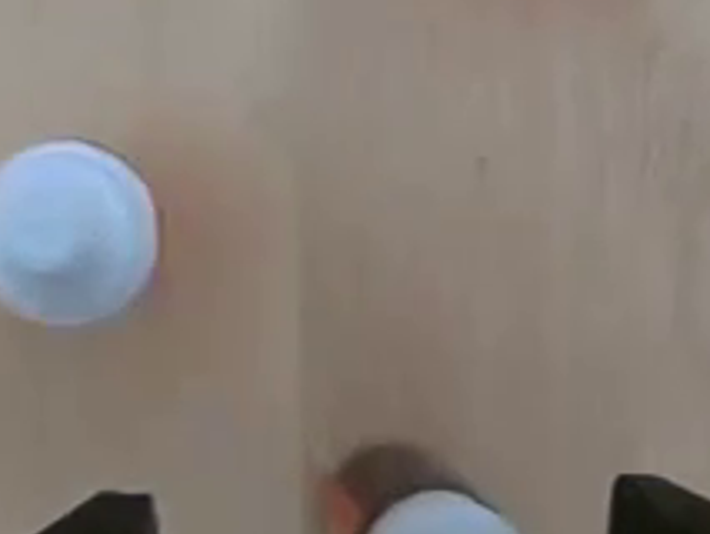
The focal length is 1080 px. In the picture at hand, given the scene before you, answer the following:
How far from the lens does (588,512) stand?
0.140 m

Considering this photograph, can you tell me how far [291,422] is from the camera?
0.433 feet

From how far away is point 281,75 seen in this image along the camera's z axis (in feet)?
0.427

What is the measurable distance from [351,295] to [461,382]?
0.059ft

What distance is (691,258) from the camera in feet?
0.464

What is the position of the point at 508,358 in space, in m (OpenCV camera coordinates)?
(0.019, 0.012, 0.137)

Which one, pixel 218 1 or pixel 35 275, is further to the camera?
pixel 218 1

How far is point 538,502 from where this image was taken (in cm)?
13.9

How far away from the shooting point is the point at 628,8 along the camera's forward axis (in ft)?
0.454

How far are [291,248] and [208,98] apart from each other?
0.020 m

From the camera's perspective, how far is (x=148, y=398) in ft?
0.422

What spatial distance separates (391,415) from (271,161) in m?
0.035

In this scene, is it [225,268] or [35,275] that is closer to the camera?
[35,275]

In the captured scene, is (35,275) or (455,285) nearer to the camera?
(35,275)

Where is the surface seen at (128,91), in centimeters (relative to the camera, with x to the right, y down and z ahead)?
(-2.7, -2.0, 12.7)

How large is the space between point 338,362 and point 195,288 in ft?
0.065

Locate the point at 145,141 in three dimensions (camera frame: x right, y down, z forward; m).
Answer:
(-0.025, -0.015, 0.127)

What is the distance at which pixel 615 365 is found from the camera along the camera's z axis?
14.0cm

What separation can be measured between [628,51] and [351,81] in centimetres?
3.5

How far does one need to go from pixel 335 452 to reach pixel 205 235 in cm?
3.1

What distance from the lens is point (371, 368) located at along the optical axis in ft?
0.439
